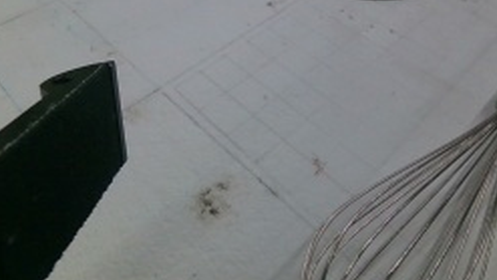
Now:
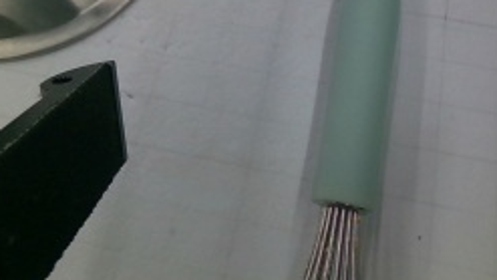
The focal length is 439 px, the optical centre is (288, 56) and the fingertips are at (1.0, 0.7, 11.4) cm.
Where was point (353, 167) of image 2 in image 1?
out of view
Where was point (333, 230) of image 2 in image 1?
[493, 123]
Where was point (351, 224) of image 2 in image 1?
out of view
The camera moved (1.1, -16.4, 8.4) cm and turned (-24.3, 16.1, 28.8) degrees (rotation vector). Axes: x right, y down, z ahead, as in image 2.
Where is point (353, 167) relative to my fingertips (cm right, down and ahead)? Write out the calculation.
Match in image 1: out of view, so can't triangulate
Depth ≈ 14.5 cm
Right of the camera = (x − centre x) × depth / focal length = (353 − 288) × 14.5 / 439 = 2.1 cm
Down from the camera = (y − centre y) × depth / focal length = (167 − 56) × 14.5 / 439 = 3.7 cm
Offset = (right, down, depth) − fingertips = (2.1, 3.7, 14.5) − (1.0, 0.7, 11.4) = (1.1, 3.0, 3.1) cm
Is that point where the fingertips would close? no
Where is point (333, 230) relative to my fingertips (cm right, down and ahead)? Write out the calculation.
Match in image 1: (493, 123)
Lens distortion: small
Corrected for the turn = (493, 123) rotated by (24.3, -16.1, -28.8) degrees = (329, -135)
Shift in y = -135 − 230 = -365 px
Pixels from centre = -135 − 56 = -191 px
Depth = (focal length × move down − pixels from centre × move ahead) / shift = (439 × (-16.4) − (-191) × 8.4) / (-365) = (-7199.6 − (-1604.4)) / (-365) = -5595.2 / (-365) = 15.3 cm
Right of the camera = (x − centre x) × depth / focal length = (333 − 288) × 15.3 / 439 = 1.6 cm
Down from the camera = (y − centre y) × depth / focal length = (230 − 56) × 15.3 / 439 = 6.1 cm
Offset = (right, down, depth) − fingertips = (1.6, 6.1, 15.3) − (1.0, 0.7, 11.4) = (0.6, 5.4, 3.9) cm
Is that point where the fingertips would close? no
